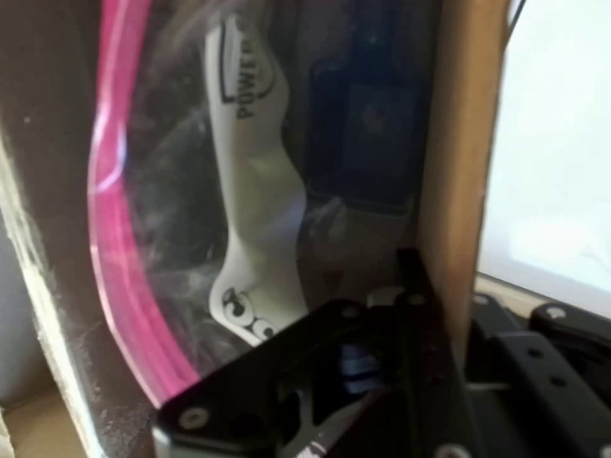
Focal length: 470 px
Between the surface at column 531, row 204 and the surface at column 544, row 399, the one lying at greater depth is the surface at column 531, row 204.
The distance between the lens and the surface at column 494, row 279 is 485 millimetres.
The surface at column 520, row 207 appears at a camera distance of 440 millimetres.
